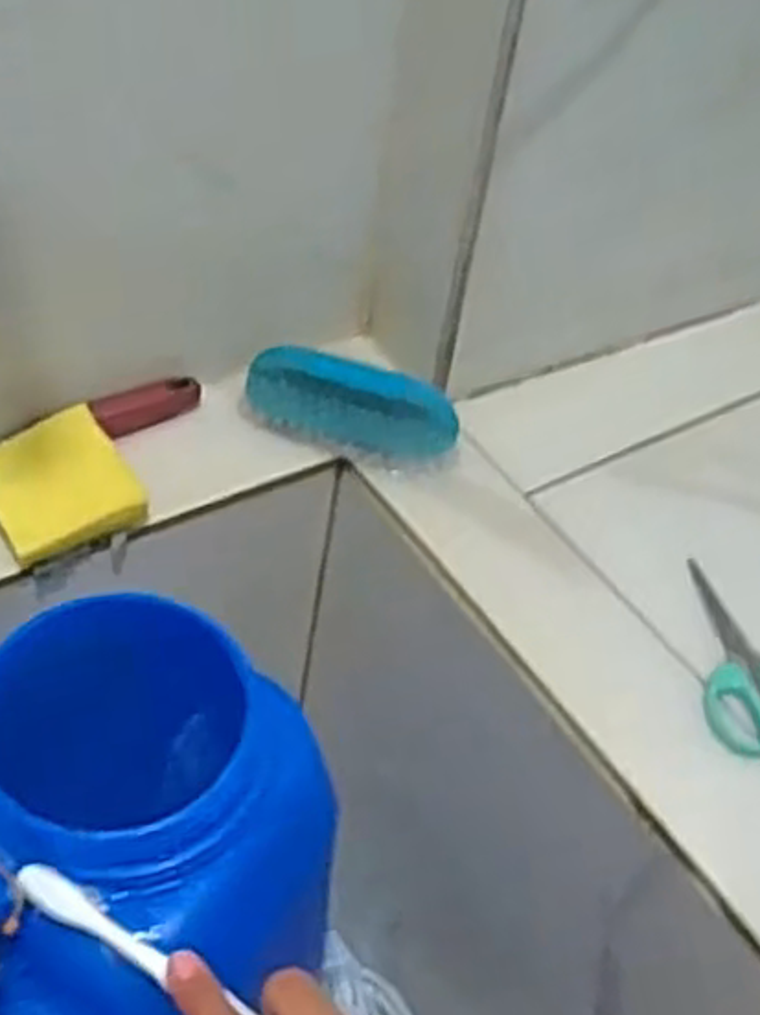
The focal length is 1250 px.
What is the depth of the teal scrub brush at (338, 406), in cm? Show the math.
Opposite edges: (245, 377), (458, 436)
Actual size across the line of sight: about 12.5 cm
Apparent size = sqrt((458 - 245)^2 + (436 - 377)^2) = 221 px
Depth = focal length * actual size / apparent size = 1250 * 12.5 / 221 = 70.7 cm
